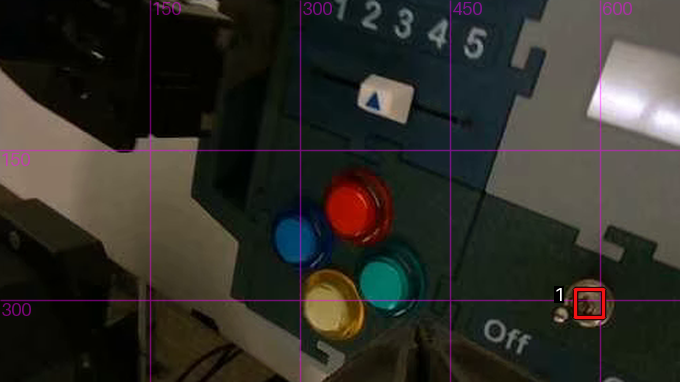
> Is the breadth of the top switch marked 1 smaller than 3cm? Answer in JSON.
{"result": true}
